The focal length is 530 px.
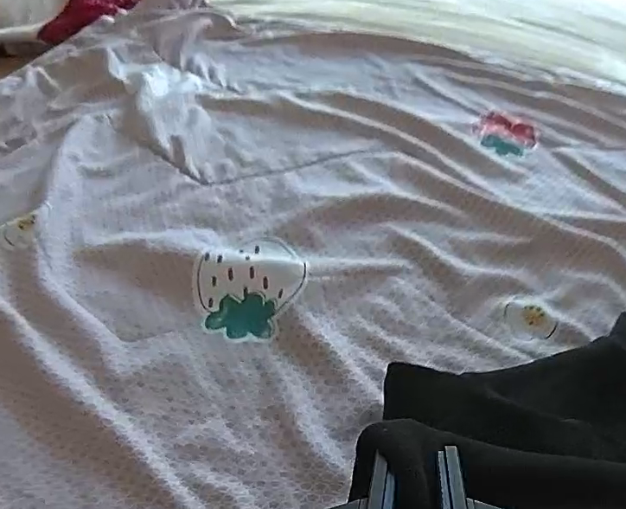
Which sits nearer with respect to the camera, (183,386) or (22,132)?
(183,386)

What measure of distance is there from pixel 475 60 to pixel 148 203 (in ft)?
1.165

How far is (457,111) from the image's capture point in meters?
0.432

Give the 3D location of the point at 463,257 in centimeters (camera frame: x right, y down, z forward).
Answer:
(8.5, 0.1, 29.6)

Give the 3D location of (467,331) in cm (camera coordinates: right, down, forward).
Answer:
(7.7, 3.8, 25.8)

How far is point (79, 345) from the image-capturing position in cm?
24.0

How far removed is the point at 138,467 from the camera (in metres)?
0.198

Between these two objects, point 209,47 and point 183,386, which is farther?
point 209,47

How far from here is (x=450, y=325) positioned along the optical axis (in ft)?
0.855

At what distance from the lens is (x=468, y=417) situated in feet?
0.615

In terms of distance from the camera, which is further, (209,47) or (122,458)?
(209,47)

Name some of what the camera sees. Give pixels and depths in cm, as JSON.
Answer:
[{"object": "pale pink strawberry-print sheet", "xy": [153, 305], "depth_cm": 26.7}]

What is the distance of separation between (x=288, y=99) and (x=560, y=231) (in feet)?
0.762

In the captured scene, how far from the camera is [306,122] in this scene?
40.0cm

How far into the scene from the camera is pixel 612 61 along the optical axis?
24.29 inches

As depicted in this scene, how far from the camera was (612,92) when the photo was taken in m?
0.482

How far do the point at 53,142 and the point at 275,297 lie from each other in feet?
0.768

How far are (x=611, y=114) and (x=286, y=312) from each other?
1.314ft
